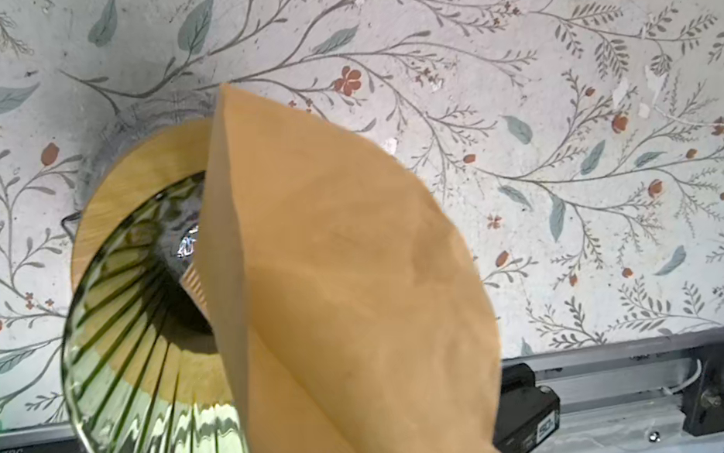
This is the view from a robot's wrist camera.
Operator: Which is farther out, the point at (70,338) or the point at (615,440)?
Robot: the point at (615,440)
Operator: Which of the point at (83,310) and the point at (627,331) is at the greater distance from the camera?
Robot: the point at (627,331)
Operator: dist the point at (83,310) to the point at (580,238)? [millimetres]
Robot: around 350mm
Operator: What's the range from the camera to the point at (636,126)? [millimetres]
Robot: around 390mm
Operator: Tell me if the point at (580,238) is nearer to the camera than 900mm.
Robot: yes
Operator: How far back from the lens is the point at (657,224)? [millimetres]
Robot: around 424mm
